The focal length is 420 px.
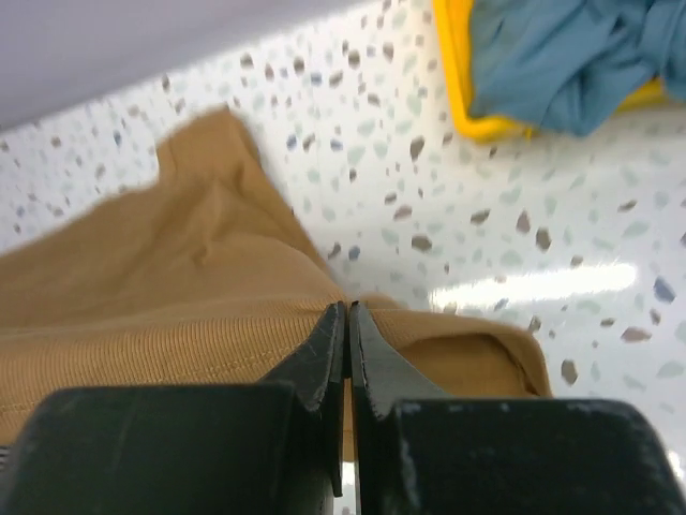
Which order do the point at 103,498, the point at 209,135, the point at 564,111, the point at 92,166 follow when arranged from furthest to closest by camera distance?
the point at 92,166 → the point at 209,135 → the point at 564,111 → the point at 103,498

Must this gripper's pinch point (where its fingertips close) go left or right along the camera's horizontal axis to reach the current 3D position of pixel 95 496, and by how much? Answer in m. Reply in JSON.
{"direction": "left", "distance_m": 0.017}

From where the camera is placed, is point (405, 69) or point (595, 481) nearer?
point (595, 481)

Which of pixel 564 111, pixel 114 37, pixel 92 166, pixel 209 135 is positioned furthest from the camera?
pixel 92 166

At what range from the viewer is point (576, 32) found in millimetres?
325

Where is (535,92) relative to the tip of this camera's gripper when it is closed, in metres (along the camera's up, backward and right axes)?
(0.149, -0.170, 0.142)

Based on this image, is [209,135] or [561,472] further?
[209,135]

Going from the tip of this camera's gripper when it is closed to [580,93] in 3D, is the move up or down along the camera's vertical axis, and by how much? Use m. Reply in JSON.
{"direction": "up", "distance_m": 0.147}

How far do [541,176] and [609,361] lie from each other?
0.574 feet

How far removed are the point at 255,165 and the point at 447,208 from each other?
221 mm

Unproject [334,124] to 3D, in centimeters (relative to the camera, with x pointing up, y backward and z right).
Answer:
(15.8, -47.9, -1.9)

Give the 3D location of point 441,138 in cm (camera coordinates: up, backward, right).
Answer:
(12.9, -43.6, 9.3)

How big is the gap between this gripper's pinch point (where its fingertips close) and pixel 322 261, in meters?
0.305

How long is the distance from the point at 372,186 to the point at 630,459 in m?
0.432

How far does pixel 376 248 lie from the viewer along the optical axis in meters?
0.438

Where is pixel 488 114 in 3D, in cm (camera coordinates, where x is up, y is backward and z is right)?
(12.8, -36.0, 11.7)

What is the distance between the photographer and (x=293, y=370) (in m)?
0.087

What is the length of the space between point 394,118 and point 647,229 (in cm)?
26.3

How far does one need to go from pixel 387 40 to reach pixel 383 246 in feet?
0.784

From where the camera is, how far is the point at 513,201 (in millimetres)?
402

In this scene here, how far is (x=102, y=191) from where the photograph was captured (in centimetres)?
57.9

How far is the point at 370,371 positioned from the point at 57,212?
67.7 cm

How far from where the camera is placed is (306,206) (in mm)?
473

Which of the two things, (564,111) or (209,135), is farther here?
(209,135)

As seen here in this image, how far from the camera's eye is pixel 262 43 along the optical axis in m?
0.533

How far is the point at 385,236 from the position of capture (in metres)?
0.437

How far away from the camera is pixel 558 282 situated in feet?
1.238
